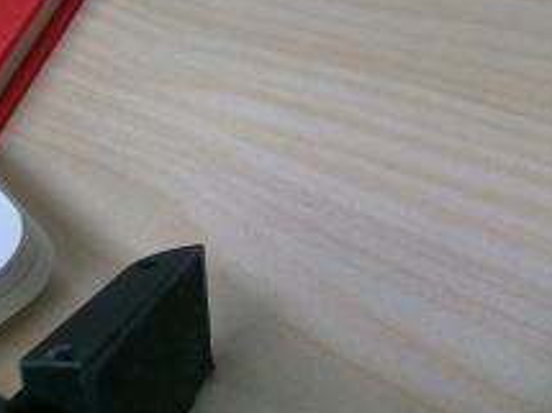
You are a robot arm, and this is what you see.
- Could you figure out which of the surface at [409, 16] and the surface at [324, 339] is farther away? Answer in a sentence.
- Between the surface at [409, 16] and the surface at [324, 339], the one lying at greater depth is the surface at [409, 16].
- Estimate the extra distance from the camera to the surface at [240, 227] compared with the surface at [19, 260]. Answer in a sentence.
- Compared with the surface at [19, 260], the surface at [240, 227] is farther from the lens by 22 mm.
- So how far away from us is the surface at [255, 50] in this picture? Answer in a sentence.
- The image puts the surface at [255, 50] at a depth of 146 mm.
- Camera-to-surface at [34, 24] range? Answer in a sentence.
- The surface at [34, 24] is at a depth of 148 mm.
- From the camera, how far is the surface at [417, 14]? Answer in a sentence.
- The surface at [417, 14] is at a depth of 146 mm.
- Kindly provide the distance between the surface at [324, 339] and the surface at [255, 50]. Answer in a sentence.
- The real-world distance between the surface at [324, 339] and the surface at [255, 50] is approximately 79 mm.
